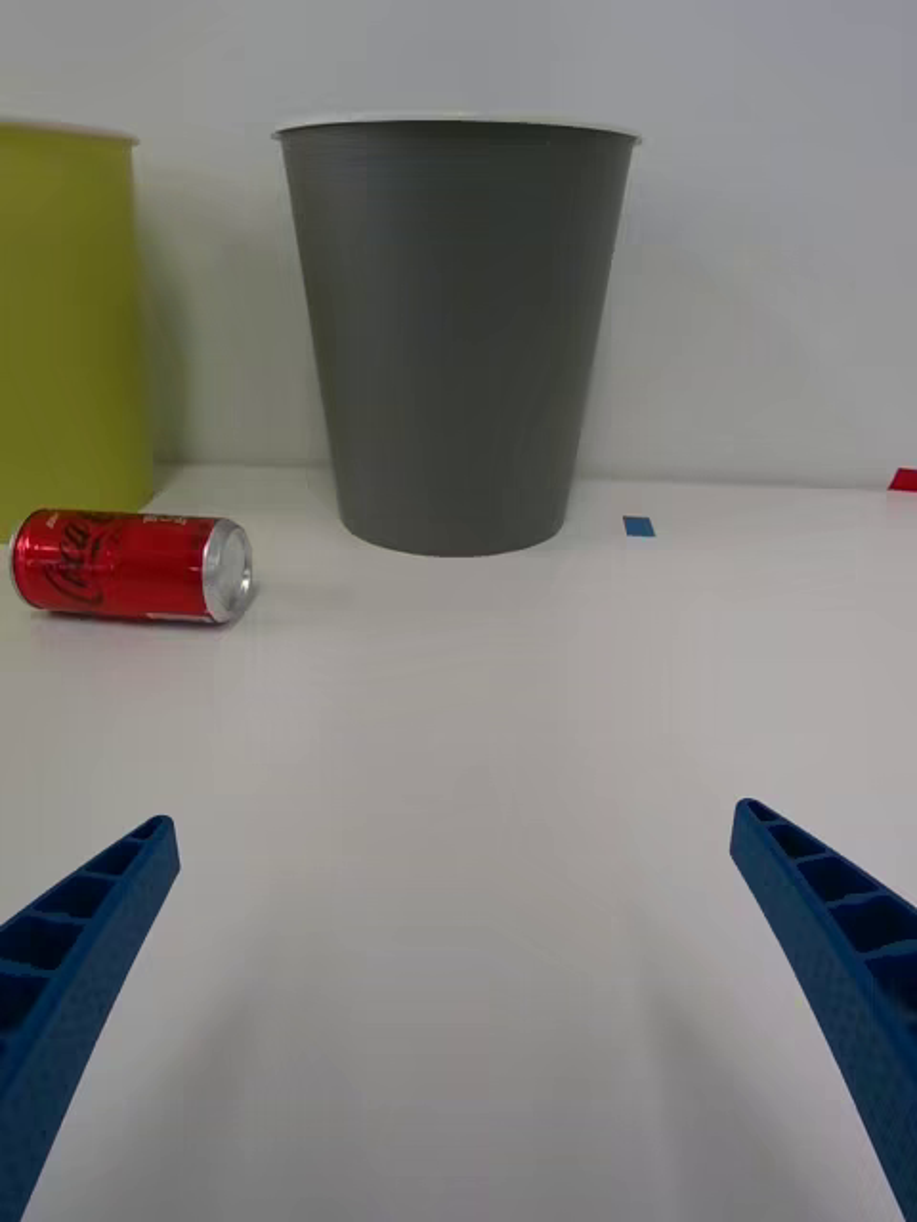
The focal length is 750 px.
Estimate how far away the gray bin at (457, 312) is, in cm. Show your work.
Physical span: about 22.7 cm
Edges: (457, 121), (457, 554)
Span in pixels = 554 - 121 = 433 px
Distance = focal length * physical span / span in pixels = 750 * 22.7 / 433 = 39.3 cm
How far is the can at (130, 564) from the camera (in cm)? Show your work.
Physical span: about 5.1 cm
Edges: (128, 616), (133, 513)
Span in pixels = sqrt((133 - 128)^2 + (616 - 513)^2) = 103 px
Distance = focal length * physical span / span in pixels = 750 * 5.1 / 103 = 37.1 cm
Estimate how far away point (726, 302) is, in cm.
55.2
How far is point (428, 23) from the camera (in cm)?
47.8
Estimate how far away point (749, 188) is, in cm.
51.5
